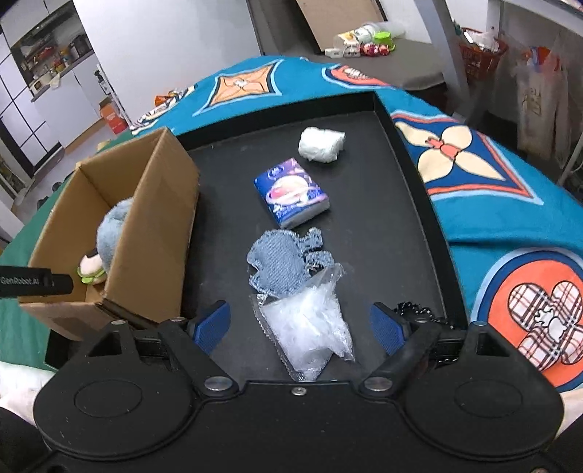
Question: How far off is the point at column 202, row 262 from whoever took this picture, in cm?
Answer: 25.5 centimeters

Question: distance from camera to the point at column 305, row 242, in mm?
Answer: 233 millimeters

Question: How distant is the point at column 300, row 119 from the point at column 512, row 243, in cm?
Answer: 29.7 centimeters

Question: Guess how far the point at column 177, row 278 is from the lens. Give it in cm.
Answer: 21.5 centimeters

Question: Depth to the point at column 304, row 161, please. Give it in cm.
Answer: 30.2 centimeters

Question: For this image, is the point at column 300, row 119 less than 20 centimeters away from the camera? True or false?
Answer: false

